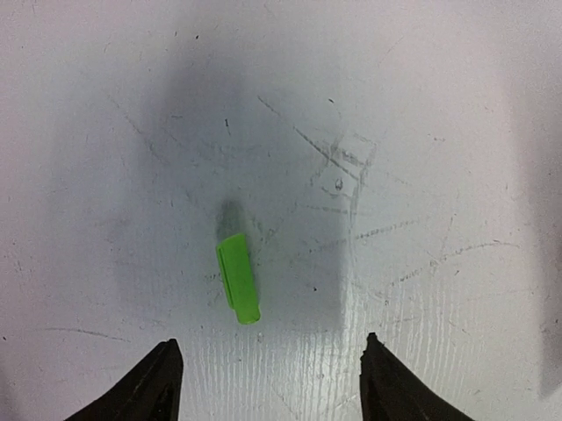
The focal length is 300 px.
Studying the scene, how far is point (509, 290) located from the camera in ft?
0.470

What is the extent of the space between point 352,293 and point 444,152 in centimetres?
9.3

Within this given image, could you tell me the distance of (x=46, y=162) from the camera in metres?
0.148

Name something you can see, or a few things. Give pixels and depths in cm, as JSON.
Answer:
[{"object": "green marker cap", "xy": [238, 277], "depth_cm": 13.8}]

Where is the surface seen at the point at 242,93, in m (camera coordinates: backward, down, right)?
(-0.149, -0.059, -0.016)

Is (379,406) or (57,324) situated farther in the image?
(57,324)

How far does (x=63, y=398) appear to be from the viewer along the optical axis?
0.142 metres

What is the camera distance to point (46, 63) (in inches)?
5.95

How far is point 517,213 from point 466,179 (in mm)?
48

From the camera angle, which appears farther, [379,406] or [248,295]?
[248,295]

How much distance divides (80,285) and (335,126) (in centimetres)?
16.9

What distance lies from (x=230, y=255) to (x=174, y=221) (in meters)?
0.035

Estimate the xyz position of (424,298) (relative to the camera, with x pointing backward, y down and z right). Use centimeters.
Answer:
(-14.4, 5.1, 8.3)

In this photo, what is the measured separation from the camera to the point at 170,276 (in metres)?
0.145

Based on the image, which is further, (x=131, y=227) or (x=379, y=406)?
(x=131, y=227)

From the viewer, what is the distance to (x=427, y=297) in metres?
0.144

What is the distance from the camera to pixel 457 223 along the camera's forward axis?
146 millimetres

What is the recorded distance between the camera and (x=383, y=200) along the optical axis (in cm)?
14.6
